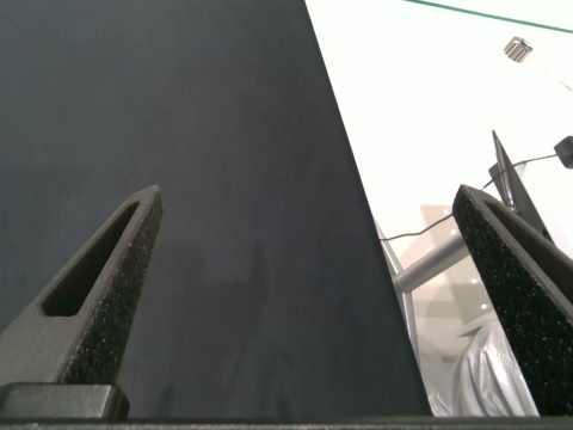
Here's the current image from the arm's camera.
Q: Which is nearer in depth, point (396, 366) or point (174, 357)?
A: point (174, 357)
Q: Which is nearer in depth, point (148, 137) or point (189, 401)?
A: point (189, 401)
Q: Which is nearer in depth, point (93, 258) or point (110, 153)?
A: point (93, 258)
